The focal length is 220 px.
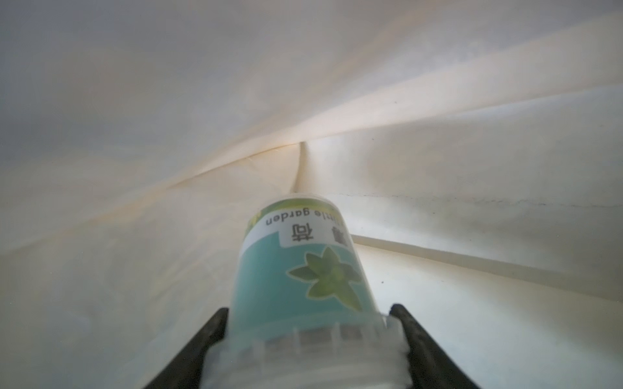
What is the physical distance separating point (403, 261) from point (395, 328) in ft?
0.422

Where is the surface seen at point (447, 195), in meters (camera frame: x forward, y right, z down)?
(0.176, 0.111, 0.002)

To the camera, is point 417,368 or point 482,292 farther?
point 482,292

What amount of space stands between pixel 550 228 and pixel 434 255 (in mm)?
68

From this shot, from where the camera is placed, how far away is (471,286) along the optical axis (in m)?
0.154

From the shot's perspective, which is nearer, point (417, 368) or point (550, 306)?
point (417, 368)

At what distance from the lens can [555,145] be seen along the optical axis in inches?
5.56

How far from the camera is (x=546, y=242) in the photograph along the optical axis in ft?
0.443

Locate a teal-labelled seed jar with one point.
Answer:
[304,269]

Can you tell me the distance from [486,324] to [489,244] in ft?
0.160

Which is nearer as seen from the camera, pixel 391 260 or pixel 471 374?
pixel 471 374

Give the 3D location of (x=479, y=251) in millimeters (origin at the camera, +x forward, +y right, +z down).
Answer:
(155, 121, 39)

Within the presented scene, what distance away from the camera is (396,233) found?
195mm

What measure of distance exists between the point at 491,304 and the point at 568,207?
7.3 centimetres

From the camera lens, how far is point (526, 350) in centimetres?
13.0

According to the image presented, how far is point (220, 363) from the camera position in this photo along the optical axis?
0.061 metres

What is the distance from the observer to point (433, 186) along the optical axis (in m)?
0.184

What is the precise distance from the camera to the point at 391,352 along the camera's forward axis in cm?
6.4
